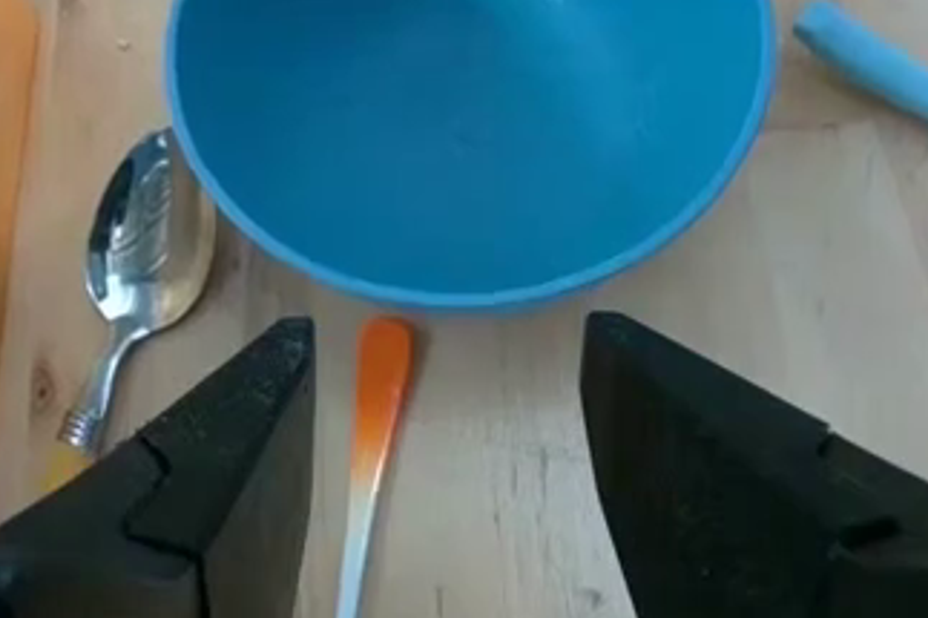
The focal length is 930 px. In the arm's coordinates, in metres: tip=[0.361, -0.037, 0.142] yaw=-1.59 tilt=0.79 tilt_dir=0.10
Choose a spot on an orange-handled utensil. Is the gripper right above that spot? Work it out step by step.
Orange-handled utensil: pixel (363, 469)
Where the gripper would land: (474, 503)
Gap right in the picture ≈ -0.030 m
Gap up in the picture ≈ 0.009 m
Picture right, in the arm's axes = (cos(yaw), sin(yaw)) = (cos(-1.59), sin(-1.59)) = (-0.019, -1.000)
Picture up, in the arm's axes = (-sin(yaw), cos(yaw)) = (1.000, -0.019)
Move = gap right * picture right + gap up * picture up = -0.030 * (-0.019, -1.000) + 0.009 * (1.000, -0.019) = (0.010, 0.030) m
Target = tip + move = (0.361, -0.037) + (0.010, 0.030) = (0.371, -0.007) m
Length of the move = sqrt(0.010^2 + 0.030^2) = 0.032 m
Lined up (within 0.02 m)? 0.032 >= 0.02, so no
